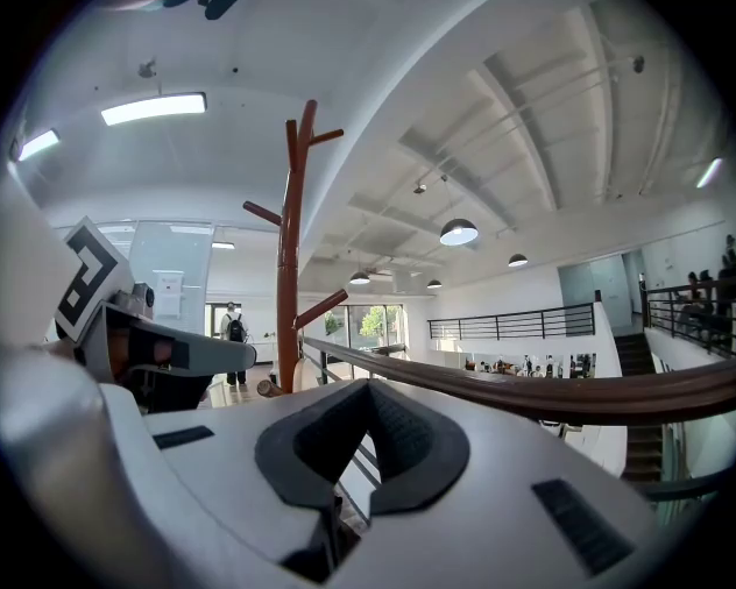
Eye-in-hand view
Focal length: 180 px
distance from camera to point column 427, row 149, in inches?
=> 88.6 in.
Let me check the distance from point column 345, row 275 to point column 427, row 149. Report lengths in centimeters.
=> 422.8 cm.
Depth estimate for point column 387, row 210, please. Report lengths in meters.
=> 3.511 m.
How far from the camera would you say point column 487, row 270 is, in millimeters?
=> 4837 mm.
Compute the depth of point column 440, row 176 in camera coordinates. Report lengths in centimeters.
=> 243.4 cm.
